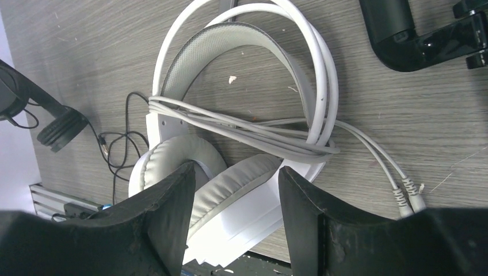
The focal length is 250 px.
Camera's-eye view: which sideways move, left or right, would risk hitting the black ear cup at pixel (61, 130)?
left

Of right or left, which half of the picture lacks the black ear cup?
right

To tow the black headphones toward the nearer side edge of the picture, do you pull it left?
yes

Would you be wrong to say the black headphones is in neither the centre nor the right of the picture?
no

